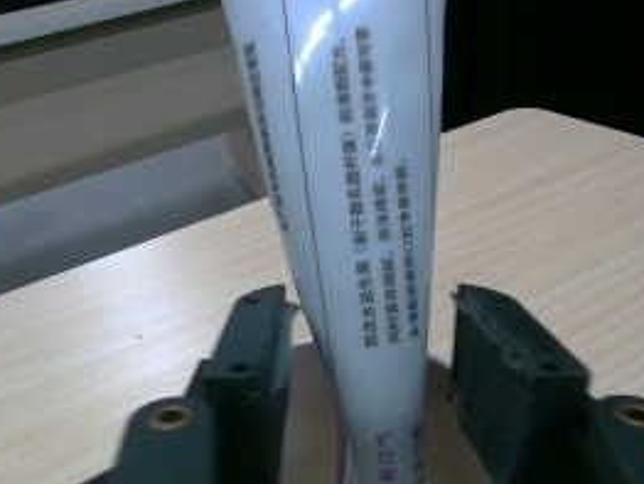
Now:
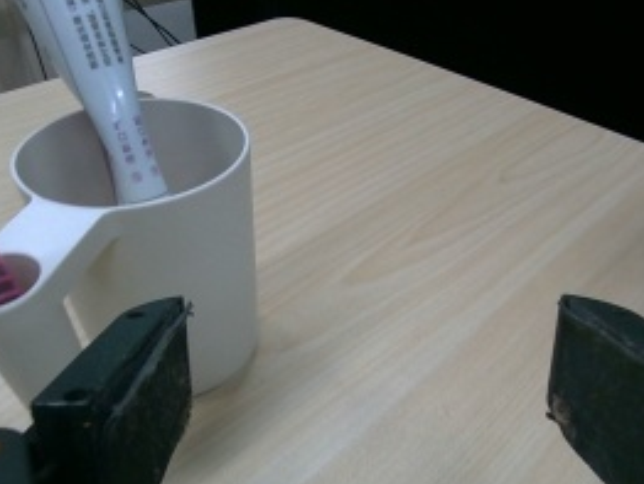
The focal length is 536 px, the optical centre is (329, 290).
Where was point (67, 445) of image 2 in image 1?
on the gripper
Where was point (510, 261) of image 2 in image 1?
out of view
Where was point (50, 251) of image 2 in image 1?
out of view
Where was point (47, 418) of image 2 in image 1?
on the gripper
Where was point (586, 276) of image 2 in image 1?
out of view
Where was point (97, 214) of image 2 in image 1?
out of view
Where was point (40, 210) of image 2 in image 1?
out of view
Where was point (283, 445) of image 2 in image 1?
out of view
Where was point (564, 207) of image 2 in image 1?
out of view
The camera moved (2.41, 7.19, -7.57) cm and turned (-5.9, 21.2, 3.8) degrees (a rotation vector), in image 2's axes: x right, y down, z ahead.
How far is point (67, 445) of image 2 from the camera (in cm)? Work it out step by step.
Match in image 1: it moves with the camera, so can't triangulate
Depth by eye ≈ 6.5 cm
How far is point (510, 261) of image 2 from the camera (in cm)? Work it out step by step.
Match in image 1: out of view, so can't triangulate
Depth by eye ≈ 29.2 cm
